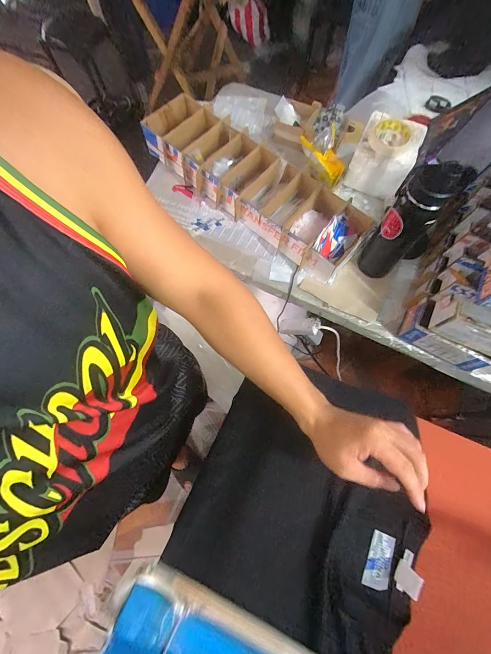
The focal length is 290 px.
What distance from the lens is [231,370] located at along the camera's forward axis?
1.106 metres

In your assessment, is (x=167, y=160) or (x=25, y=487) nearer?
(x=25, y=487)

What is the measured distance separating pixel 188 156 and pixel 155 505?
4.252ft

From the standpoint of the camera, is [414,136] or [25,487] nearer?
[25,487]

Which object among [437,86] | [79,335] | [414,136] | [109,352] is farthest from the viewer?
[437,86]

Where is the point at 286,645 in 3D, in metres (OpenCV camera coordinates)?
(0.041, 0.321, 0.292)

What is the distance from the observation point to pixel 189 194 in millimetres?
771

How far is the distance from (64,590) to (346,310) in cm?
140.8

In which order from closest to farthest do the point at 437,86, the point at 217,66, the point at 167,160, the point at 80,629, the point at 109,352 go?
the point at 109,352, the point at 167,160, the point at 437,86, the point at 80,629, the point at 217,66

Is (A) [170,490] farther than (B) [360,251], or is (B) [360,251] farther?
(A) [170,490]

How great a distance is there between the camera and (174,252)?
285 millimetres

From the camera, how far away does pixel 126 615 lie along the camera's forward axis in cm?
27.3

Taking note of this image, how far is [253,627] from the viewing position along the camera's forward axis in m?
0.294

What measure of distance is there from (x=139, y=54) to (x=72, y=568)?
180.7cm

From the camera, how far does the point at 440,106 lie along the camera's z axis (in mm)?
930

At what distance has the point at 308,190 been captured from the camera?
2.340ft

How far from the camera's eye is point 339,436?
0.339m

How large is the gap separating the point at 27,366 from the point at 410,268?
76.4cm

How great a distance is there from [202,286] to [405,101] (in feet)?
3.690

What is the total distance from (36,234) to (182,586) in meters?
0.355

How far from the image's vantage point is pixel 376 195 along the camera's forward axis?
781 mm

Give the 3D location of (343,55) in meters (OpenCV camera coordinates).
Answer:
(0.611, -1.685, 1.803)

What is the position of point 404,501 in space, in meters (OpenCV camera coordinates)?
(0.225, 0.248, 0.413)
